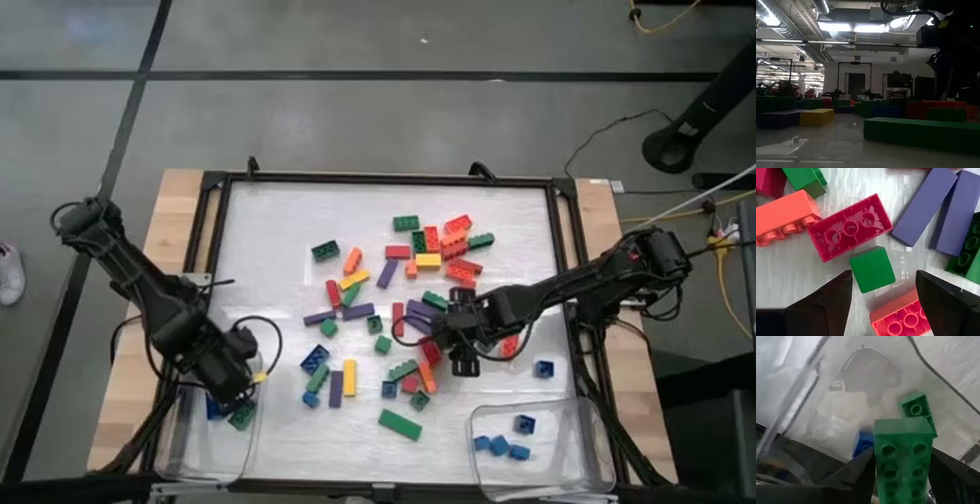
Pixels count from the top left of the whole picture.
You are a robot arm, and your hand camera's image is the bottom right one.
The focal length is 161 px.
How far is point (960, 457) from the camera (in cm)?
27.0
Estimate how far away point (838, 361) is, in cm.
18.4
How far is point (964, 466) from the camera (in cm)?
7.5
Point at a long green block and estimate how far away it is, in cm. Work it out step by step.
Location: (904, 460)
Endpoints: (876, 465), (928, 465)
Apparent size = 928 - 876 = 52 px
Real size ≈ 2.9 cm
Depth = focal length · real size / apparent size = 161 · 2.9 / 52 = 9.0 cm
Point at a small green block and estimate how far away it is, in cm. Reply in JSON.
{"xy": [915, 410], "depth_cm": 20.2}
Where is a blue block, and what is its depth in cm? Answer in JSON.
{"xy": [864, 442], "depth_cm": 21.0}
